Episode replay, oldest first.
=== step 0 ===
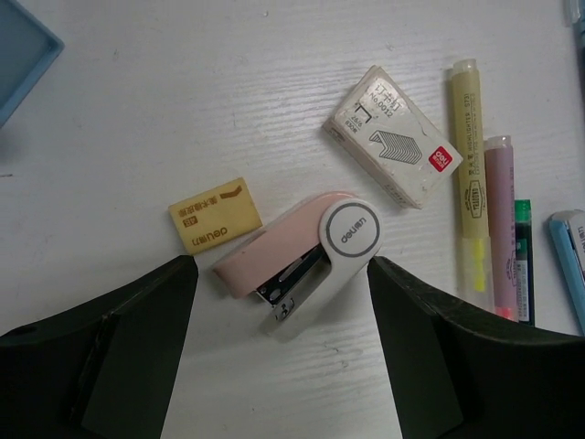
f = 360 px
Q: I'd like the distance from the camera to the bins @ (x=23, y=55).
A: 5.1 inches.
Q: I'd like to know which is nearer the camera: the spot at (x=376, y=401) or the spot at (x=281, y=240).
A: The spot at (x=281, y=240).
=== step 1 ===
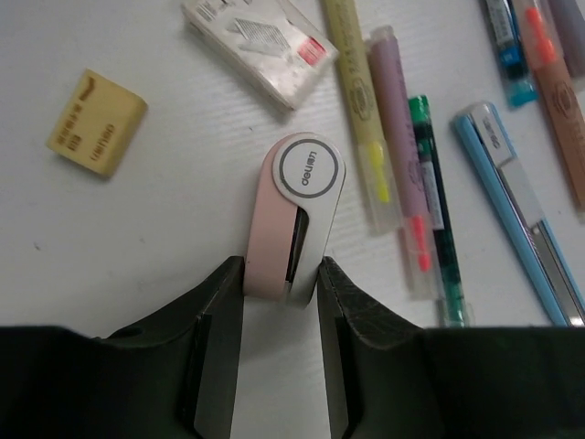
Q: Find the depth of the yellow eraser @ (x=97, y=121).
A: 5.1 inches.
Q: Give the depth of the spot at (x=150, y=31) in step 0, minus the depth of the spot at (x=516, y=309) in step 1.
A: -1.1 inches.
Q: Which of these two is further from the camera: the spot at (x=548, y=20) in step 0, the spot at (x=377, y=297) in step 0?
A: The spot at (x=548, y=20) in step 0.
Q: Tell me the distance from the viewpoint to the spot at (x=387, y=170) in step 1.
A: 6.0 inches.
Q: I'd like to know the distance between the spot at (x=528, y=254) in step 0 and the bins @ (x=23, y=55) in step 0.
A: 8.9 inches.
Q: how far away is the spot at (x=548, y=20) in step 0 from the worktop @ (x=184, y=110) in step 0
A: 7.0 inches.
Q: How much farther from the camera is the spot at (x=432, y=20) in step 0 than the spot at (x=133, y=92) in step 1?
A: 0.9 inches.
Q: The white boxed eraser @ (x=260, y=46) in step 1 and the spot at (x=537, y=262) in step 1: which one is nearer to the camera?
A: The white boxed eraser @ (x=260, y=46) in step 1.
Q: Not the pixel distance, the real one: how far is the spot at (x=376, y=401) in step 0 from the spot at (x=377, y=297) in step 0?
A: 2.7 inches.
